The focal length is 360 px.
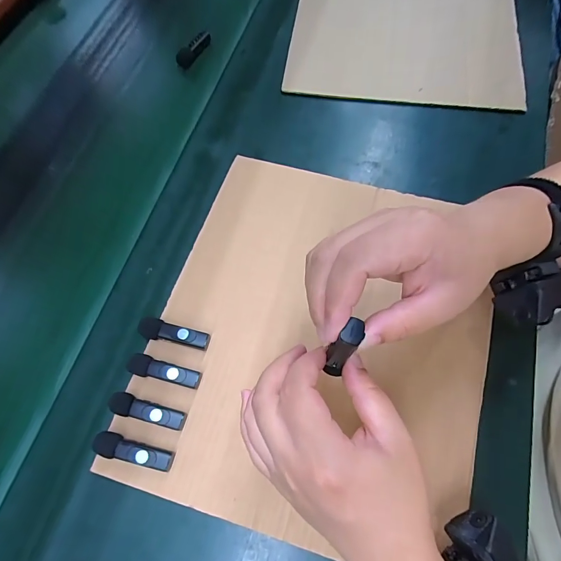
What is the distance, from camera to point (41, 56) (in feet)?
2.313

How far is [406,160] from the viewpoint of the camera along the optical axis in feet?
1.412

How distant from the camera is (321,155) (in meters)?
0.431

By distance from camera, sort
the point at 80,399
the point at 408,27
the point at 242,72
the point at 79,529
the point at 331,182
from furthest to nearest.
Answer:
the point at 408,27 > the point at 242,72 > the point at 331,182 > the point at 80,399 > the point at 79,529

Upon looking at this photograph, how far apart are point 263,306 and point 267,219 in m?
0.102

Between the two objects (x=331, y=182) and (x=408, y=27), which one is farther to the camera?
(x=408, y=27)

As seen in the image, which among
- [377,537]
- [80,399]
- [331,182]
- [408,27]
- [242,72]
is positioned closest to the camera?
[377,537]

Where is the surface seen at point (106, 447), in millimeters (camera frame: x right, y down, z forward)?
(-140, 135, 286)

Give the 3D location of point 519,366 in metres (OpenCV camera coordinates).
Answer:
(0.207, 0.075, 0.308)

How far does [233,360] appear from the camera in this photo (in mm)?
328

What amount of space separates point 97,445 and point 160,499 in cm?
6.6

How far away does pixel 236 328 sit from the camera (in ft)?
1.110

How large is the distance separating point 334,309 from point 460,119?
38.6cm

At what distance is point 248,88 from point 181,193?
180 mm

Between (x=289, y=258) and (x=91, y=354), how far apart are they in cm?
20.7

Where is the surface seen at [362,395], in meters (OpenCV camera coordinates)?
(0.047, 0.066, 0.202)

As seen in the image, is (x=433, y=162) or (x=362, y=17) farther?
(x=362, y=17)

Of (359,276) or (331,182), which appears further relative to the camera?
(331,182)

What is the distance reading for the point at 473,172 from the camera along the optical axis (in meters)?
0.413

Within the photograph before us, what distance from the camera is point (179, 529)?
27.1 centimetres

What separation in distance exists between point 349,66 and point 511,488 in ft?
2.047

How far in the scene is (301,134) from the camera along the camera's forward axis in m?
0.449

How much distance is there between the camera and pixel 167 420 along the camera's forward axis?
0.294m
